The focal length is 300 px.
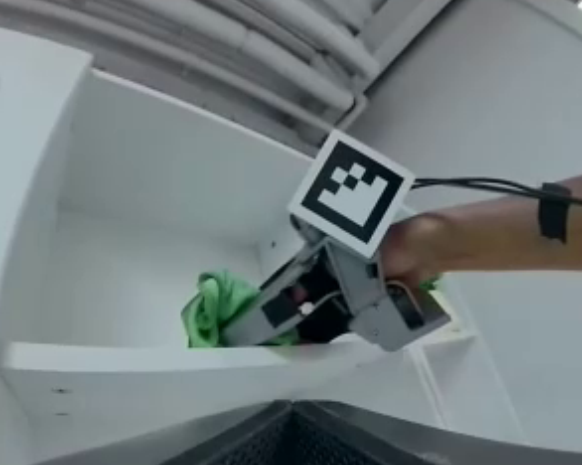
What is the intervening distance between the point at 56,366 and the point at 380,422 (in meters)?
0.16

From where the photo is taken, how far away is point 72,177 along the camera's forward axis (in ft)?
1.25

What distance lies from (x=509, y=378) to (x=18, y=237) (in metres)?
1.06

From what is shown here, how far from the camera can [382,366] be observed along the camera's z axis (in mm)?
362

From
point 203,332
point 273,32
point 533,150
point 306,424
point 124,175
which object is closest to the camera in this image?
point 306,424

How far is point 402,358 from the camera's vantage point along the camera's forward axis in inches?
13.58

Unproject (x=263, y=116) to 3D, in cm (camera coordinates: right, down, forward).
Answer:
(-12.0, -51.7, 128.8)

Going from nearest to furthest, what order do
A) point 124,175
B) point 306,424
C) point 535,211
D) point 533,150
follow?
point 306,424, point 535,211, point 124,175, point 533,150

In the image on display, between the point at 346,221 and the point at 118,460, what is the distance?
167 millimetres

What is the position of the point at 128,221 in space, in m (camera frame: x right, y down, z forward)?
(-0.283, -0.022, 0.483)

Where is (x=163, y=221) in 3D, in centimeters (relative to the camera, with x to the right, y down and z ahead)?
(-22.6, -2.1, 50.9)

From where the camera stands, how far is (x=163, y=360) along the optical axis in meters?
0.17

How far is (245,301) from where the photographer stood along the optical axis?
0.23m

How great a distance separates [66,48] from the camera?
0.838ft

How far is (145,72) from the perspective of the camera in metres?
0.93

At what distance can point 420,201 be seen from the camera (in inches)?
41.89

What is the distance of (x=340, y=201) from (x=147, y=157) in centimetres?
32.8

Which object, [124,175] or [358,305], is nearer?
[358,305]

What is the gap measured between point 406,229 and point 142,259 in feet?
1.35

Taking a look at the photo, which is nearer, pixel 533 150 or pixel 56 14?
pixel 56 14

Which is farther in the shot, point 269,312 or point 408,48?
point 408,48

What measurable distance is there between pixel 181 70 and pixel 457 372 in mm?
1205

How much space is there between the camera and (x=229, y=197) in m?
0.51
